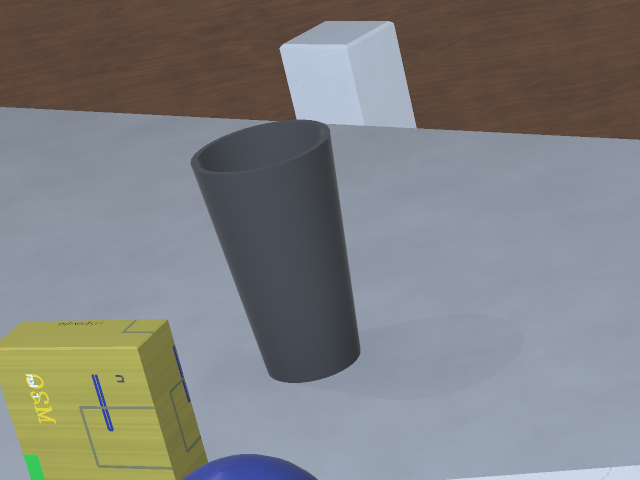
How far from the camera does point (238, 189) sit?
32.29 inches

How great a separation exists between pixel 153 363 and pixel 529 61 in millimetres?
2953

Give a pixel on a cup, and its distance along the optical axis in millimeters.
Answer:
[284,243], 831 millimeters

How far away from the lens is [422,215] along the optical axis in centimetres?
102.8

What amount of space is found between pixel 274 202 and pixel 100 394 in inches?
4.85

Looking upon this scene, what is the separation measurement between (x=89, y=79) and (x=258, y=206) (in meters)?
2.952

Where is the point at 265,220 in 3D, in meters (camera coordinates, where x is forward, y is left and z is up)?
(0.825, 0.025, 0.009)

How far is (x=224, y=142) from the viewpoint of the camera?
869 millimetres

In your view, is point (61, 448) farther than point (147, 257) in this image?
No

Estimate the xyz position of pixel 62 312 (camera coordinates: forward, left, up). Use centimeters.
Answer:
(101.5, 14.3, -4.0)

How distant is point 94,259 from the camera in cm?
108.1

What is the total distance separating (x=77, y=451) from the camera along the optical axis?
78.1 centimetres

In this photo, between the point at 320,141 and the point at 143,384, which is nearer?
the point at 143,384

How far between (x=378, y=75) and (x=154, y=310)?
1.218 meters

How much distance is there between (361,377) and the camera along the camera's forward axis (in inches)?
33.68

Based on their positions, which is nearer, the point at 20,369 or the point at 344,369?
the point at 20,369

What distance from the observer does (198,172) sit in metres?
0.832

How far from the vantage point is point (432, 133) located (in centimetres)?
115.3
